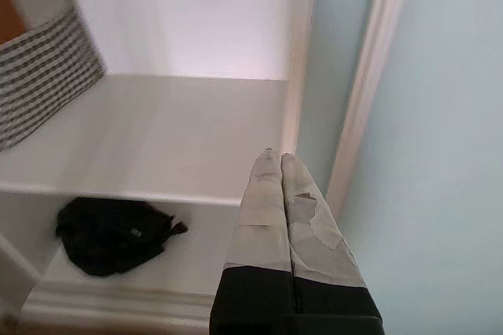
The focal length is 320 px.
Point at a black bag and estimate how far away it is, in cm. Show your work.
Position in the image: (115, 232)
Endpoints: (56, 233), (164, 242)
Span in the image = sqrt((164 - 56)**2 + (242 - 233)**2) = 108 px
Real span ~ 35.4 cm
Distance from the camera = focal length * real span / span in the image = 320 * 35.4 / 108 = 104.9 cm
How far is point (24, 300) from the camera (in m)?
0.953
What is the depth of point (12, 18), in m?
0.677
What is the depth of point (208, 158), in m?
0.711
